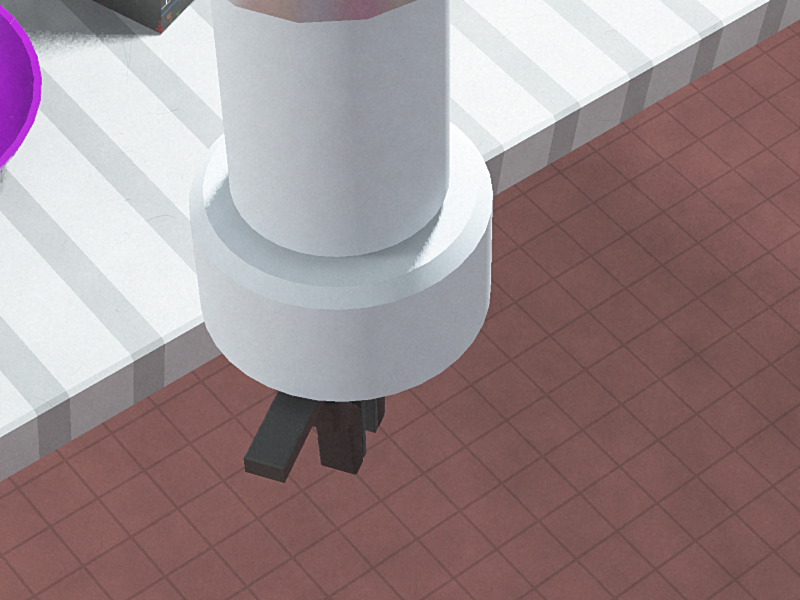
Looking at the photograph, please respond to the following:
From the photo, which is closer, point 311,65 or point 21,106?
point 311,65

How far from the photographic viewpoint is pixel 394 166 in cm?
47.7

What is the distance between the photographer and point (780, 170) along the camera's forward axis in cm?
202.5

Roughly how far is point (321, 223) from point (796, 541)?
1.345 m

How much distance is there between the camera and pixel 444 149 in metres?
0.492

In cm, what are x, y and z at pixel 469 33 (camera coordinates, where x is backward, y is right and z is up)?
(-92.1, 2.8, 10.9)

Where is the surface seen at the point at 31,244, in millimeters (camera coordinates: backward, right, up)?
(-830, -136, 20)

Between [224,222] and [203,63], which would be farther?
[203,63]

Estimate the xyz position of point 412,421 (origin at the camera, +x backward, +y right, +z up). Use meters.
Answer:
(-1.811, 0.010, -0.098)

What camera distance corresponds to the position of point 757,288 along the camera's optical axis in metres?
1.934

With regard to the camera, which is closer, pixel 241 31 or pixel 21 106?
pixel 241 31

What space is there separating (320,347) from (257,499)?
49.66 inches

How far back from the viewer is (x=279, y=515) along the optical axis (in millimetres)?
1743

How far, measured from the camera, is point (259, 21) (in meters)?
0.446

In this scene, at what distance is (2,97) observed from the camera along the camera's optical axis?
852 millimetres

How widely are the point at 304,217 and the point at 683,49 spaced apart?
0.474 m

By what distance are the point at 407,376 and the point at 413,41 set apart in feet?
0.299

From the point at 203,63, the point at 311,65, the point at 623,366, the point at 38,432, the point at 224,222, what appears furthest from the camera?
the point at 623,366

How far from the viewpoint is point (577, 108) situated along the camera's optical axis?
90.2 cm

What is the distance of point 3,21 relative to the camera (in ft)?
2.803

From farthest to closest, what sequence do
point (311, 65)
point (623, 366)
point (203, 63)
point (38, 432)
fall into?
point (623, 366), point (203, 63), point (38, 432), point (311, 65)

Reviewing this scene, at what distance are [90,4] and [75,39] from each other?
21mm

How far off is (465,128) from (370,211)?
0.408 m
